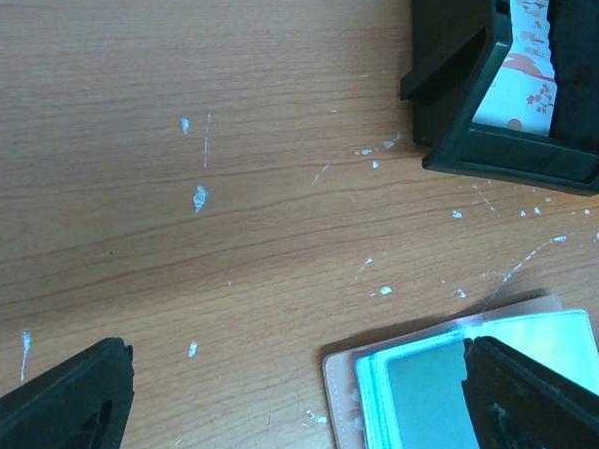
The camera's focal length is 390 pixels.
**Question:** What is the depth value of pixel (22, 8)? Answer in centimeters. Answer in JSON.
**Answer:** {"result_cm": 18.1}

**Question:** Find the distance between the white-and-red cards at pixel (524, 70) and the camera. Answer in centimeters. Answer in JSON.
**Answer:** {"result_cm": 24.7}

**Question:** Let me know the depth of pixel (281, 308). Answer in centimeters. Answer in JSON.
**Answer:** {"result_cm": 19.3}

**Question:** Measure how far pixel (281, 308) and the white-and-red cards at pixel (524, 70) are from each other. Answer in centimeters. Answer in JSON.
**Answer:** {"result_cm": 21.3}

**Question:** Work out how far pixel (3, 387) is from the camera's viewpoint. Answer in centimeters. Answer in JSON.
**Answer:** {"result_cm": 15.2}

